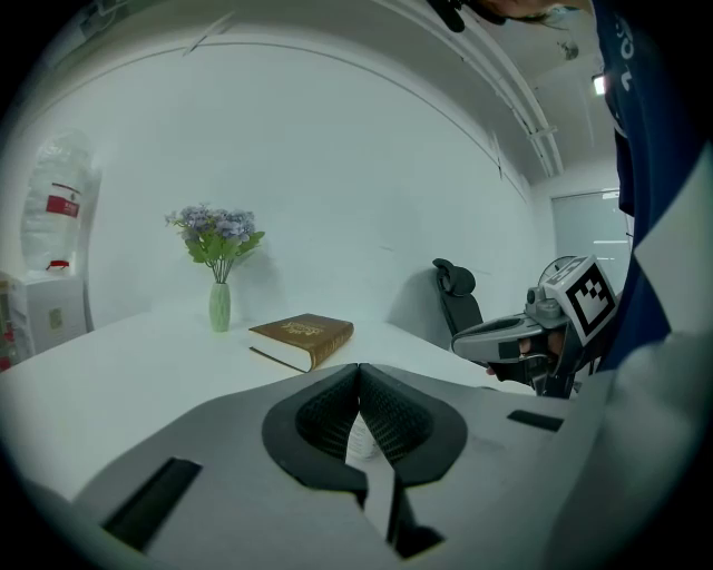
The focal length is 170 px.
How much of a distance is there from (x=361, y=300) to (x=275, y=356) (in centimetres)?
42.0

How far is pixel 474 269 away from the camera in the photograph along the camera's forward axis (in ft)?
3.28

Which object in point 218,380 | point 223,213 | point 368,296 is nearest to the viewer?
point 218,380

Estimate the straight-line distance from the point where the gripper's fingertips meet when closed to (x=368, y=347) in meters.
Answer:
0.34

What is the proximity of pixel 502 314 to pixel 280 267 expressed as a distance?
180.5 centimetres

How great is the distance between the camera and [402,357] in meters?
0.38

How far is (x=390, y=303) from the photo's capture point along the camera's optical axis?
2.391 feet

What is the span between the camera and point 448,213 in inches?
34.09

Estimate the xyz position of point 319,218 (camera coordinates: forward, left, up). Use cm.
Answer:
(58.3, 14.6, 24.0)

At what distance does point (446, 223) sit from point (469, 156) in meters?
0.76

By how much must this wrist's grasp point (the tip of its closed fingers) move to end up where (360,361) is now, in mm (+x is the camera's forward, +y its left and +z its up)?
(238, 5, -116)

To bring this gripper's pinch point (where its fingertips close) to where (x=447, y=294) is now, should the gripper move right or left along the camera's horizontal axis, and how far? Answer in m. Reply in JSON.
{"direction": "right", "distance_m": 0.339}

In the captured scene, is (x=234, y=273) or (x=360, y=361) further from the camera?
(x=234, y=273)

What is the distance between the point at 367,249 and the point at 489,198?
1.26 metres

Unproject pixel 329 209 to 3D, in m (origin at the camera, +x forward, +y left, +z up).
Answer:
(0.595, 0.112, 0.280)

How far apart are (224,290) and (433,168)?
44.44 inches

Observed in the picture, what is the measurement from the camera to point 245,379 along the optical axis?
223 millimetres

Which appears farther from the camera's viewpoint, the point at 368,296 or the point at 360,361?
the point at 368,296

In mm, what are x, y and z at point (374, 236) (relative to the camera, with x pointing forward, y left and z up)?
(679, -65, 198)

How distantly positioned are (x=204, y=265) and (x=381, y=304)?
666mm

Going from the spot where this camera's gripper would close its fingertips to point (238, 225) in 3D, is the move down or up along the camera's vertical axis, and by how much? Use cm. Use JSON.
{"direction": "up", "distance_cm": 19.7}

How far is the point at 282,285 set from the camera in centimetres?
54.4

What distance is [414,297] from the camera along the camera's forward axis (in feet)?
2.58

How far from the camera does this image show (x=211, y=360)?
0.24m

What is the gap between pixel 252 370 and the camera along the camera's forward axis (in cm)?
25.2

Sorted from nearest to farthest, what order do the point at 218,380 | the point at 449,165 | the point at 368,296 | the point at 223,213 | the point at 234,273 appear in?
the point at 218,380
the point at 223,213
the point at 234,273
the point at 368,296
the point at 449,165

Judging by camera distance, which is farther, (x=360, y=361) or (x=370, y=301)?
(x=370, y=301)
